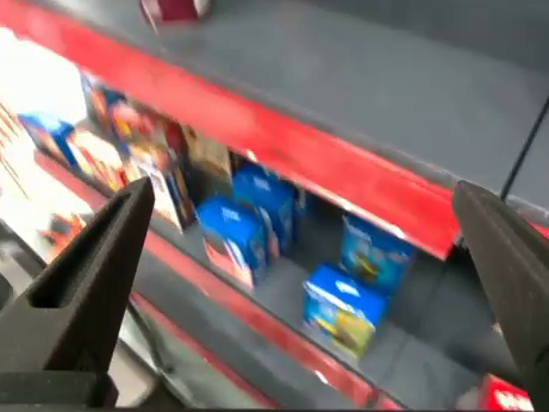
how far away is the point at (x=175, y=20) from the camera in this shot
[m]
Approximately 0.34 meters
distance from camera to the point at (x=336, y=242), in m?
Approximately 0.65 meters
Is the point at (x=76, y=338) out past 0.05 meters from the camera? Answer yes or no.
Yes
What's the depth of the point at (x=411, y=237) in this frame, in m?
Approximately 0.25 meters
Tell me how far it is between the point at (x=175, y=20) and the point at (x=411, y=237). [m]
Approximately 0.27 meters
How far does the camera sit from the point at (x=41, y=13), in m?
Approximately 0.40 meters
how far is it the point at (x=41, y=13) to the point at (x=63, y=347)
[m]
Approximately 0.45 meters
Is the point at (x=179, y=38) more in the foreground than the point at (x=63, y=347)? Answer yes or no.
No
